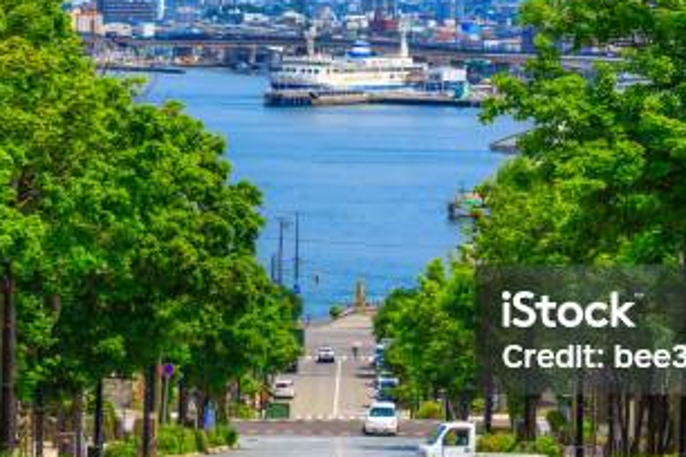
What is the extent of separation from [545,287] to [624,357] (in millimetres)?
5479

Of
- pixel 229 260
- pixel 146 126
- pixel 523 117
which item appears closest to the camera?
pixel 523 117

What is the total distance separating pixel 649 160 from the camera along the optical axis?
43557mm

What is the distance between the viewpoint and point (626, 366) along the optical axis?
6372 cm

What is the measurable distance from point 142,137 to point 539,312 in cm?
1576

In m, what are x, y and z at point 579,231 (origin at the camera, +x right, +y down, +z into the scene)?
(4.57, 0.06, 46.43)

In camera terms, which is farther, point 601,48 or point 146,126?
point 146,126

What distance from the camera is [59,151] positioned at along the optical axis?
49843 mm

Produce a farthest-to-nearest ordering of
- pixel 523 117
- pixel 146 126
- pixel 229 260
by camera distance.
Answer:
pixel 229 260 > pixel 146 126 > pixel 523 117

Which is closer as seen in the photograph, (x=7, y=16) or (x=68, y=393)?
(x=7, y=16)

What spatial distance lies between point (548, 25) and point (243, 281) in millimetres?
24930

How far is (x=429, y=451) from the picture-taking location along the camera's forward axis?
7873cm

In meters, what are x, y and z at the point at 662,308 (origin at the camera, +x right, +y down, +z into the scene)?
(7.21, 1.80, 54.24)

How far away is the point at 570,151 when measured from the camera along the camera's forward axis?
46.6 meters

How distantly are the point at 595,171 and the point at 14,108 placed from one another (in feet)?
36.4

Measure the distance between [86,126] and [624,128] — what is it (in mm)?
11689

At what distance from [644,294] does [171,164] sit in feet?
55.9

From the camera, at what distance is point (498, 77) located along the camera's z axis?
50307 millimetres

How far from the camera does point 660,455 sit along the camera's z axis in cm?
5497

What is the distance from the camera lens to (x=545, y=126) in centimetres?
4811

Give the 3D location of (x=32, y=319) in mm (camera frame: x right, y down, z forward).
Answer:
(-8079, 2361, 62596)

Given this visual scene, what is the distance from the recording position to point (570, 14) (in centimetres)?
4871

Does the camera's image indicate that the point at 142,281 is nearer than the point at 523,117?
No
